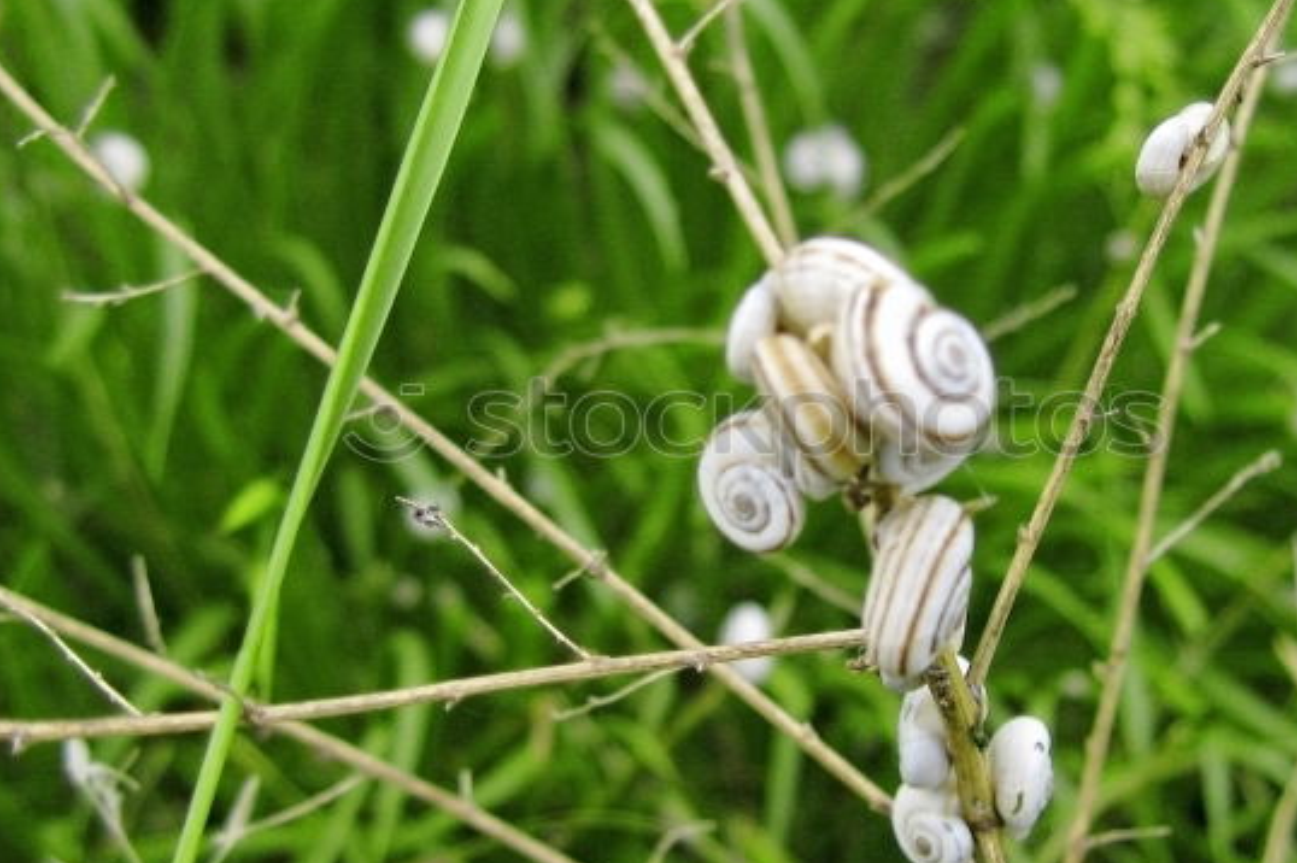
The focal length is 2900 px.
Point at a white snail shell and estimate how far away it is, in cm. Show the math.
Position in the image: (917, 586)
Endpoints: (898, 690), (936, 495)
Apparent span = sqrt((936 - 898)^2 + (690 - 495)^2) = 199 px
Physical span: about 1.3 cm
Distance from the camera = focal length * physical span / apparent span = 2900 * 1.3 / 199 = 18.9 cm
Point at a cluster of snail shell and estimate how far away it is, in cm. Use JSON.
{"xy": [878, 454], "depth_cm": 19.0}
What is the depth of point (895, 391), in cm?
17.8
